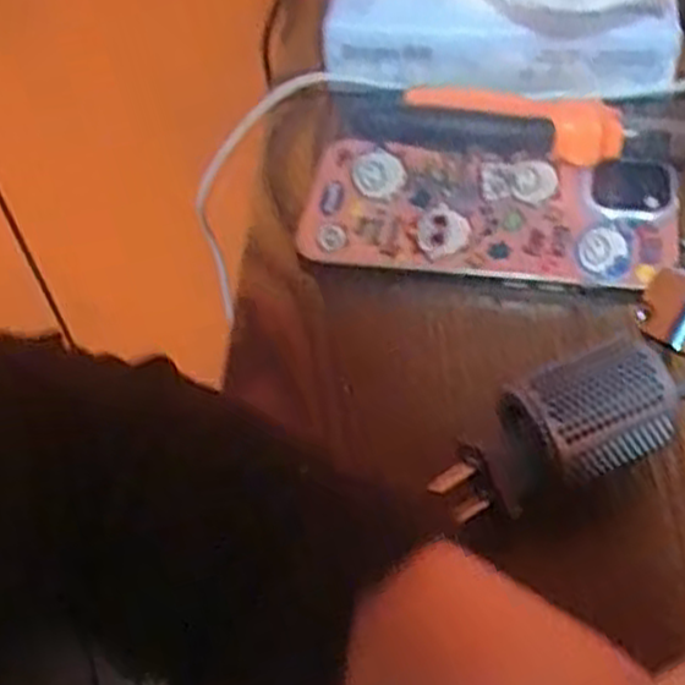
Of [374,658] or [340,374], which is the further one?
[340,374]

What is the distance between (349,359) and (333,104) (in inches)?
4.89

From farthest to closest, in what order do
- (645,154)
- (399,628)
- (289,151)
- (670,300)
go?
(289,151) → (645,154) → (670,300) → (399,628)

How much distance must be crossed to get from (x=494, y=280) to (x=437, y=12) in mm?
123

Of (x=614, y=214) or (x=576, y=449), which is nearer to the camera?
(x=576, y=449)

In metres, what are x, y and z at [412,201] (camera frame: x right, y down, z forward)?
(0.028, -0.056, 0.373)

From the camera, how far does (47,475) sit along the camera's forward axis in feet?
1.031

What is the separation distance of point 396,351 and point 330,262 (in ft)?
0.148

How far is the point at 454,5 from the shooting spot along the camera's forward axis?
39.5 cm

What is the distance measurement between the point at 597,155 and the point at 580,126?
14mm

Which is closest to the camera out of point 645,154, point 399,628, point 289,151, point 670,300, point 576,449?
point 399,628

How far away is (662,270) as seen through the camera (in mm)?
336

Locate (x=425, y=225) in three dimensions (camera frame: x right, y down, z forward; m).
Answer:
(0.032, -0.045, 0.363)

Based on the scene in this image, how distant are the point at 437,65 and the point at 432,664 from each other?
26.1 centimetres

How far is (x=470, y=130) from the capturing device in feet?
1.238

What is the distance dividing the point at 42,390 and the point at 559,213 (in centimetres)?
19.8

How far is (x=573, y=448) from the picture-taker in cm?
27.5

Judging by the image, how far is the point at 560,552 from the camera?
0.295m

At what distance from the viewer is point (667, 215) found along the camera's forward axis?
353 mm

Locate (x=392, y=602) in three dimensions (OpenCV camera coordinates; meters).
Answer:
(0.011, 0.059, 0.214)

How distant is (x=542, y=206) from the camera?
0.362 meters

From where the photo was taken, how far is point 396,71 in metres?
0.402

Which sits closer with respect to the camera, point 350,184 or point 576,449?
point 576,449
